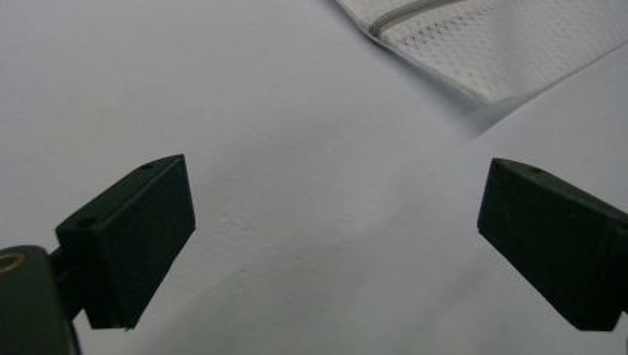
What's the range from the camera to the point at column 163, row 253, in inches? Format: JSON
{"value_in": 3}
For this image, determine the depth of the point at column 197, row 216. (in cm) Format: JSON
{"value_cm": 14}
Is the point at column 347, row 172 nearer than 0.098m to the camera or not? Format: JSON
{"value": false}
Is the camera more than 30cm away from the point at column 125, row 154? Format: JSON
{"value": false}
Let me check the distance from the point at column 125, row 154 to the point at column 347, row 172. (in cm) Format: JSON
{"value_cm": 11}
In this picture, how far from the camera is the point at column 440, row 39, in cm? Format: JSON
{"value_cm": 21}
